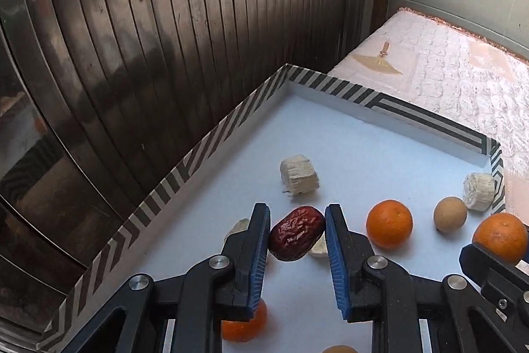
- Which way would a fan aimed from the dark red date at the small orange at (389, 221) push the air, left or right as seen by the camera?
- Right
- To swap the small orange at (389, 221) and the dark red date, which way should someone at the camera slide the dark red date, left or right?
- Right
